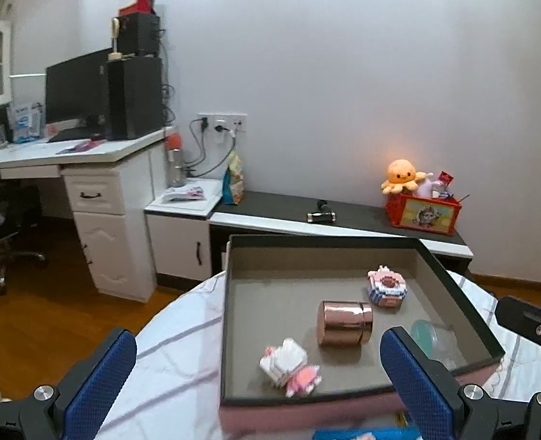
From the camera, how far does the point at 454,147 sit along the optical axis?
1.253 meters

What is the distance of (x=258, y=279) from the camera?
0.387 m

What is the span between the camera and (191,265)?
4.321ft

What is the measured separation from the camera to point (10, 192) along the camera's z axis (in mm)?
1253

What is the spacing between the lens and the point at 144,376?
0.778 ft

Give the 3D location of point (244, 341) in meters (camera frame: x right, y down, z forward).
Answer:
(-0.027, 0.127, 0.292)

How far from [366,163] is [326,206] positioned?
307 millimetres

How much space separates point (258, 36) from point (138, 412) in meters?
1.422

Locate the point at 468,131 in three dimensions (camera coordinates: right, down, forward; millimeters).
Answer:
(999, -465, 1202)

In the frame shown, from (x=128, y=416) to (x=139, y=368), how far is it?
0.189 ft

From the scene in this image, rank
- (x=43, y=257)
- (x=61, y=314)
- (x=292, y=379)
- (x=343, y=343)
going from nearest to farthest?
1. (x=292, y=379)
2. (x=343, y=343)
3. (x=61, y=314)
4. (x=43, y=257)

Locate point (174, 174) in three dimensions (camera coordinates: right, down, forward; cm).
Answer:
(-47.2, -23.1, 139.6)

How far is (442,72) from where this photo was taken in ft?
3.641

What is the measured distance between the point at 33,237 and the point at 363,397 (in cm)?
236.3

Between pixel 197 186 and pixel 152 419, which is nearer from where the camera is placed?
pixel 152 419

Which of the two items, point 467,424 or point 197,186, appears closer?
point 467,424

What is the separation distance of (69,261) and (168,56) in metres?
1.318

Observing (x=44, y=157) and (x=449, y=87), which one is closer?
(x=44, y=157)

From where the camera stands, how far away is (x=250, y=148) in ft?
4.688

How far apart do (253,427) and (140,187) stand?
115.1cm

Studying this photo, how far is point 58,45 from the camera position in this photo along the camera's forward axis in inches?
49.65

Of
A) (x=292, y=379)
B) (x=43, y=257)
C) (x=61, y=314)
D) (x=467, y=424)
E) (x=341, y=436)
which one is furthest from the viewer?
(x=43, y=257)

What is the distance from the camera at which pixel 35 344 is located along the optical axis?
932 mm
